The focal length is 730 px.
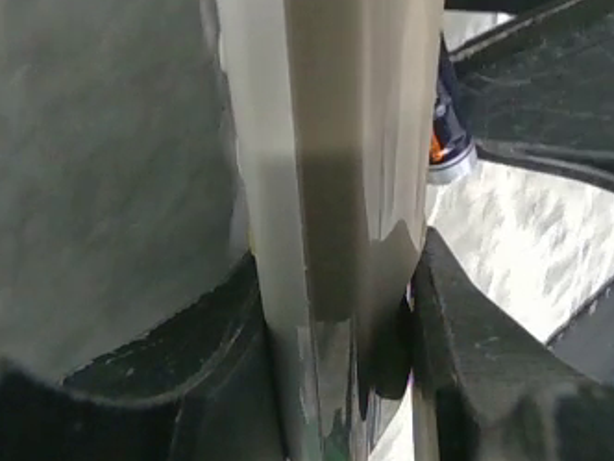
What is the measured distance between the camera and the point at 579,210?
0.244 metres

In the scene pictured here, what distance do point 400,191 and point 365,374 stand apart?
0.031m

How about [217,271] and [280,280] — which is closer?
[280,280]

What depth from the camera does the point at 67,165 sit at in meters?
0.119

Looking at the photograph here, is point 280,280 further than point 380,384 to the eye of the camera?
No

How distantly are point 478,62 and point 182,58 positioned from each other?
5.1cm

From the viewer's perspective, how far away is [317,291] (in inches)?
3.40

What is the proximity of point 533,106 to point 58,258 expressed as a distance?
0.263 ft

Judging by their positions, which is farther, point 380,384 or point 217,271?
point 217,271

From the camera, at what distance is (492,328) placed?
3.65 inches

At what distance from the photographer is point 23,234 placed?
0.390ft

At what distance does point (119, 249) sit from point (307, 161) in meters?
0.069

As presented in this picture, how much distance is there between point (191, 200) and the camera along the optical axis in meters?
0.137

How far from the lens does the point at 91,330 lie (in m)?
0.134

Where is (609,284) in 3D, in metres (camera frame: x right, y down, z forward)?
(0.123, 0.022, 0.286)

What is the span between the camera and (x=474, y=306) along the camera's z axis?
0.101 m

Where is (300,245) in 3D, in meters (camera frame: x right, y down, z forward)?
(-0.001, 0.001, 0.081)

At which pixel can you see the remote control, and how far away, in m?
(337, 74), 0.063 m
